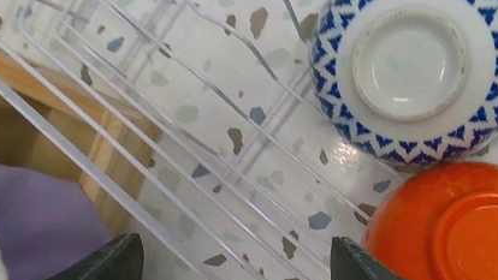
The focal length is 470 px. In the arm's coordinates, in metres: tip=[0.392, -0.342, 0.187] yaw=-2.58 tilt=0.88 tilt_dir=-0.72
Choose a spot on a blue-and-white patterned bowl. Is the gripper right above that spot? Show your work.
Blue-and-white patterned bowl: pixel (426, 49)
Going straight down, the gripper lands at: (331, 201)
Error right in the image ~ 0.059 m
Error up in the image ~ 0.074 m
Image right, in the arm's axes = (cos(yaw), sin(yaw)) = (cos(-2.58), sin(-2.58)) = (-0.846, -0.533)
Image up, in the arm's axes = (-sin(yaw), cos(yaw)) = (0.533, -0.846)
Move = error right * image right + error up * image up = 0.059 * (-0.846, -0.533) + 0.074 * (0.533, -0.846) = (-0.010, -0.094) m
New position = tip + move = (0.392, -0.342) + (-0.010, -0.094) = (0.382, -0.436) m
Length of the move = sqrt((-0.010)**2 + (-0.094)**2) = 0.095 m
Lined up (within 0.02 m)? 0.095 >= 0.02, so no
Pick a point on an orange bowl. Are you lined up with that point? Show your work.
Orange bowl: pixel (476, 234)
Going straight down, the gripper lands at: (331, 201)
Error right in the image ~ 0.079 m
Error up in the image ~ -0.005 m
Image right, in the arm's axes = (cos(yaw), sin(yaw)) = (cos(-2.58), sin(-2.58)) = (-0.846, -0.533)
Image up, in the arm's axes = (-sin(yaw), cos(yaw)) = (0.533, -0.846)
Move = error right * image right + error up * image up = 0.079 * (-0.846, -0.533) + (-0.005) * (0.533, -0.846) = (-0.069, -0.038) m
New position = tip + move = (0.392, -0.342) + (-0.069, -0.038) = (0.323, -0.380) m
Length of the move = sqrt((-0.069)**2 + (-0.038)**2) = 0.079 m
Lined up (within 0.02 m)? 0.079 >= 0.02, so no
